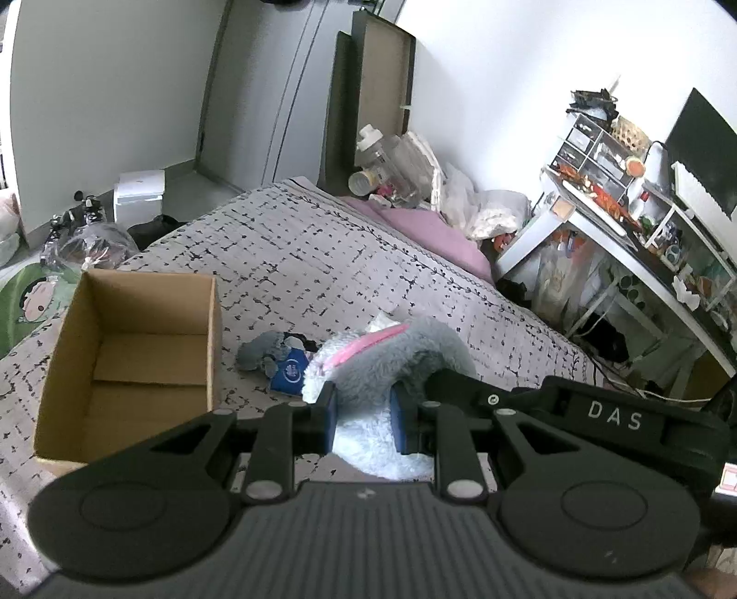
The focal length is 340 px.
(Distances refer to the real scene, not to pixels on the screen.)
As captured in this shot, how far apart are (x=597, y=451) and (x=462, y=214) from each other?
78.3 cm

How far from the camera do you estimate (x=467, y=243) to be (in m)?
0.713

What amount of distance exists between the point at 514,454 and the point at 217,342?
0.297 m

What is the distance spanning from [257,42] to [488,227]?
45.44 inches

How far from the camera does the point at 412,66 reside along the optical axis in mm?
879

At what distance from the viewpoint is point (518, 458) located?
68 mm

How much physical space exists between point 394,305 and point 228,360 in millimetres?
259

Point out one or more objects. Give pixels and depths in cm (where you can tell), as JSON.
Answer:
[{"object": "cluttered white desk", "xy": [622, 221]}, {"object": "blue packet", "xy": [290, 373], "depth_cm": 35.2}, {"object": "small grey plush", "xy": [260, 353], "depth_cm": 36.4}, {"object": "pink pillow", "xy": [433, 235], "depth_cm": 70.6}, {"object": "bed", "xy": [323, 258], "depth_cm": 53.8}]

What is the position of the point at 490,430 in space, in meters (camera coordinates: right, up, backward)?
(0.036, -0.035, -0.088)

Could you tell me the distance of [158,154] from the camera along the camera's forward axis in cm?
121.1

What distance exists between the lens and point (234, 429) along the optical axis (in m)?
0.085

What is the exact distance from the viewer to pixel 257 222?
0.542 m

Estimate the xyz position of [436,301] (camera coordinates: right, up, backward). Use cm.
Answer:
(11.7, 0.9, -55.3)

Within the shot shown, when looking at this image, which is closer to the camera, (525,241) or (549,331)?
(549,331)

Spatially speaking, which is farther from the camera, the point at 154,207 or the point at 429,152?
the point at 154,207

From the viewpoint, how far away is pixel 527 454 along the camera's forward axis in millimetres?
68

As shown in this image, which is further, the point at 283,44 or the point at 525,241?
the point at 283,44

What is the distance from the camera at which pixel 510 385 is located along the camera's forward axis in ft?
1.519
